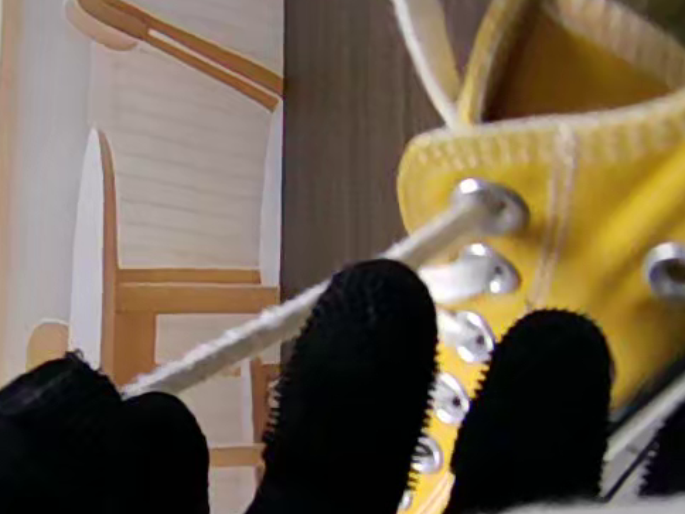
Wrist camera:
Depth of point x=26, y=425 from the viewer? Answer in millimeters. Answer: 73 mm.
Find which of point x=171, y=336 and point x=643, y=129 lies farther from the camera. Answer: Point x=171, y=336.
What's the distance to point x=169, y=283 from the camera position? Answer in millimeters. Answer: 412 mm.
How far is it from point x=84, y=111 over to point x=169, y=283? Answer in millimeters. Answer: 105 mm.
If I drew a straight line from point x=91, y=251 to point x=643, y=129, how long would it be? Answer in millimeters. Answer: 340 mm.
